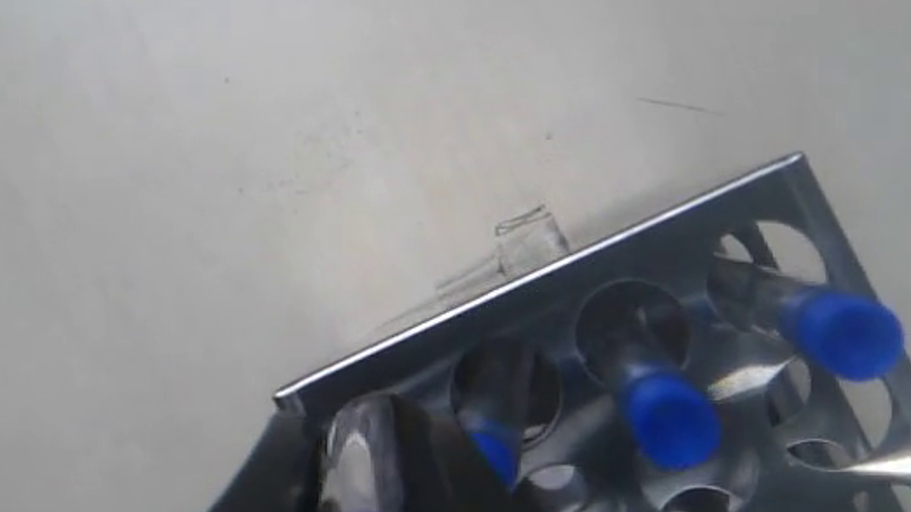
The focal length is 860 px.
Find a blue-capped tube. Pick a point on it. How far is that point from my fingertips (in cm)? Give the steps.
Where the fingertips would meet: at (364, 471), depth ≈ 12.0 cm
Blue-capped tube: at (847, 332), depth ≈ 12.3 cm
Forward = object depth − fingertip depth = 12.3 − 12.0 = 0.3 cm
Right of the fingertips ≈ 6.8 cm
Down from the fingertips ≈ -1.9 cm
Straight-line distance = √(forward² + right² + down²) = √(0.3² + 6.8² + (-1.9)²) = 7.1 cm
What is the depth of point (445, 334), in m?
0.161
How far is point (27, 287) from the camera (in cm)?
26.0
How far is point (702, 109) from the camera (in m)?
0.243
